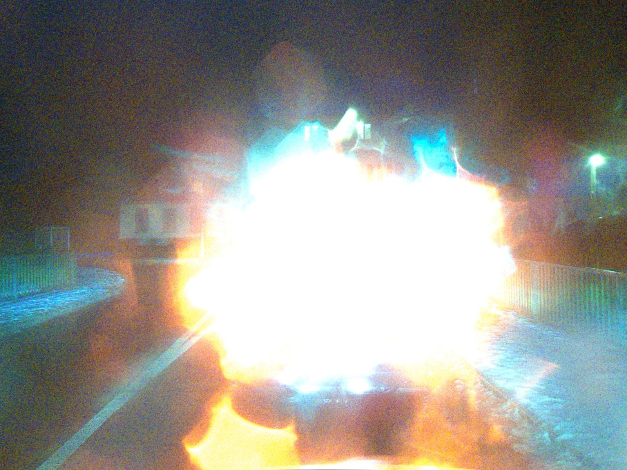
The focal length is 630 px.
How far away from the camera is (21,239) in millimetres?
19504

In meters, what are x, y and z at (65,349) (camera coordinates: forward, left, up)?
(8.72, 3.40, -1.49)

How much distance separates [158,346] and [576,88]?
38.3ft

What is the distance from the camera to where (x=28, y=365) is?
25.4ft

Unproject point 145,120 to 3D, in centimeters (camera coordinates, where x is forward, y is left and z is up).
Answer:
(6652, 1754, 1143)

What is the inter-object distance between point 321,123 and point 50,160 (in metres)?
30.4

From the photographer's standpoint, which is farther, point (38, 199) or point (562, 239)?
point (38, 199)

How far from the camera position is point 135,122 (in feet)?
218

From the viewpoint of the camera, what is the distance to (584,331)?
27.9ft

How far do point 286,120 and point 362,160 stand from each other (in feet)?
22.7

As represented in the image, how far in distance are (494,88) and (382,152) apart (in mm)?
36251

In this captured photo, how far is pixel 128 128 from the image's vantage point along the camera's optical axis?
222 feet

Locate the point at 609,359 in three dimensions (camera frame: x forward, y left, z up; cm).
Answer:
(699, -329, -132)

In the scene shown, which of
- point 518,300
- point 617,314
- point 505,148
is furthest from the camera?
point 505,148

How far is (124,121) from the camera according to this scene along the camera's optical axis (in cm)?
6690

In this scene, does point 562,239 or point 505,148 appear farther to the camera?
point 562,239

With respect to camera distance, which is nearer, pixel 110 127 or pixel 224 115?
pixel 110 127

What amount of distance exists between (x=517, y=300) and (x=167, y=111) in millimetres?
62161

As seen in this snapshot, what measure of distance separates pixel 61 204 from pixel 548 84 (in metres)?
57.9

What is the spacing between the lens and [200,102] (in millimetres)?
75937

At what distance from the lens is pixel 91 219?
6197 cm

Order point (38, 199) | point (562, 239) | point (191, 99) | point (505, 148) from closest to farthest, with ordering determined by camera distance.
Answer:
point (505, 148) < point (562, 239) < point (38, 199) < point (191, 99)

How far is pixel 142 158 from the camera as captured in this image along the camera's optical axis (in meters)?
68.3
